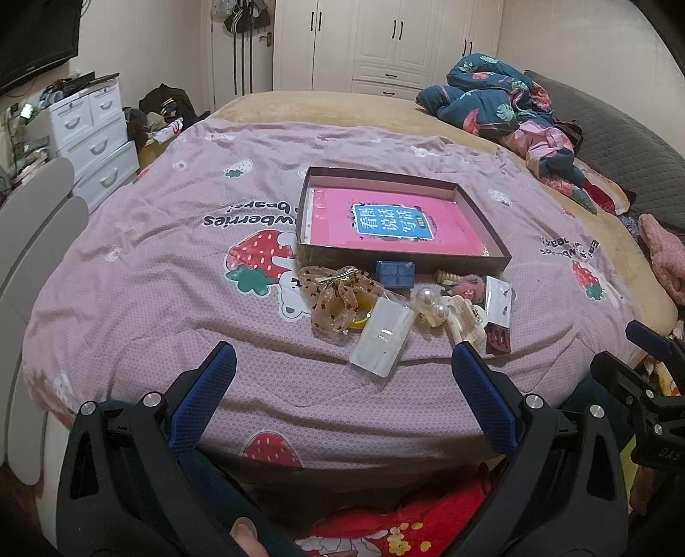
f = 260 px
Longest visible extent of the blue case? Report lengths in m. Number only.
0.045
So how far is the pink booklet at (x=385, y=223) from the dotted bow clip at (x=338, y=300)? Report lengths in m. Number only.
0.197
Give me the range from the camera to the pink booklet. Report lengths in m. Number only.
0.405
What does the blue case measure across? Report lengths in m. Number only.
0.030
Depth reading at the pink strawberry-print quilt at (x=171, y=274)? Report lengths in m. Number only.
0.283
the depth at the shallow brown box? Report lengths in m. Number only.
0.303
